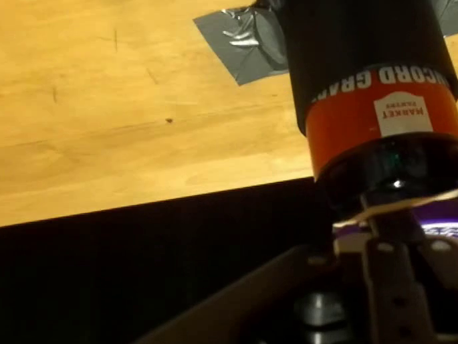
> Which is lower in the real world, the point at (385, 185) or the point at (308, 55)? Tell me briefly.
The point at (308, 55) is lower.
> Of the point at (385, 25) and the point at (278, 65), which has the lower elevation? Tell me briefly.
It's the point at (278, 65).
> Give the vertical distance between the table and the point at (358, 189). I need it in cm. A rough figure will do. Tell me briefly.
Its height is 12 centimetres.
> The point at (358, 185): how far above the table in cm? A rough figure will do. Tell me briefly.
Its height is 12 centimetres.
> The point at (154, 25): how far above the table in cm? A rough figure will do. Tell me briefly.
Its height is 0 centimetres.
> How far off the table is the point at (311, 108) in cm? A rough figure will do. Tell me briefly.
It's 7 centimetres up.
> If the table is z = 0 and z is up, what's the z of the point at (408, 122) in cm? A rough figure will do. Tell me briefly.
It's 9 centimetres up.
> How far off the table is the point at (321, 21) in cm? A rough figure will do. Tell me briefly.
It's 4 centimetres up.
